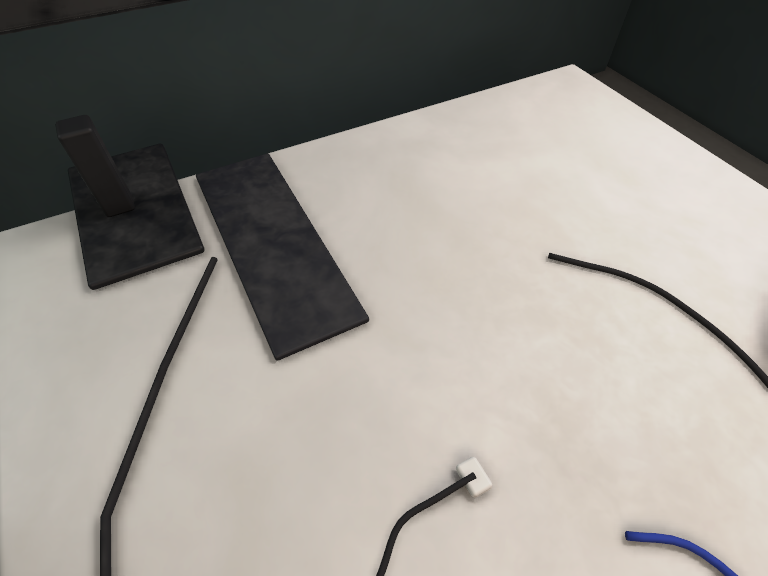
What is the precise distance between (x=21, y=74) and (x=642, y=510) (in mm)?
2030

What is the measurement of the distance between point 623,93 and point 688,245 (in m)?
2.137

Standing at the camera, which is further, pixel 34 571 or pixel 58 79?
pixel 58 79

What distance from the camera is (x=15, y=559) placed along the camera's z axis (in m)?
0.627

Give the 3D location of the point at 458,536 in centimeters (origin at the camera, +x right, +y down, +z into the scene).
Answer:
(10.2, 33.9, 64.6)

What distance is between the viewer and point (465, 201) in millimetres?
1066

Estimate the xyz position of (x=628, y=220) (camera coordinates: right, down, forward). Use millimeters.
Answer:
(532, -147, 1030)

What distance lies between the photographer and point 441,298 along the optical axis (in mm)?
897

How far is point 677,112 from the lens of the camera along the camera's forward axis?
2.590 m

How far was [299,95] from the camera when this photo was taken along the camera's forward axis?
2043 mm

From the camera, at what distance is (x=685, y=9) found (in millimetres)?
2386

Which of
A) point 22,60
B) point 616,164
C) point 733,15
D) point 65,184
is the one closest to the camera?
point 616,164

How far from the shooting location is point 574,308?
88.3cm

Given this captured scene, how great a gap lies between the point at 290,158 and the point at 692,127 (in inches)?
92.65

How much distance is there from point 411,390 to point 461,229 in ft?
1.288

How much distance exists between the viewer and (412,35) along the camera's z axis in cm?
209.4

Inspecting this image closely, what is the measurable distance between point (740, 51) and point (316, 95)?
2.005 meters

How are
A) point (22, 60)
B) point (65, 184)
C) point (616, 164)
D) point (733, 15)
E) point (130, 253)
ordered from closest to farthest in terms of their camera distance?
point (130, 253)
point (616, 164)
point (22, 60)
point (65, 184)
point (733, 15)

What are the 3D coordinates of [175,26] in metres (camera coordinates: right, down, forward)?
(-0.723, -0.906, 1.641)

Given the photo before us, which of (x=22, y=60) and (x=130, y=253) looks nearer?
(x=130, y=253)

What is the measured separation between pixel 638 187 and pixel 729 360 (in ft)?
1.494

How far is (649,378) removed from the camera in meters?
0.795

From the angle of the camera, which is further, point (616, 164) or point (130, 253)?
point (616, 164)
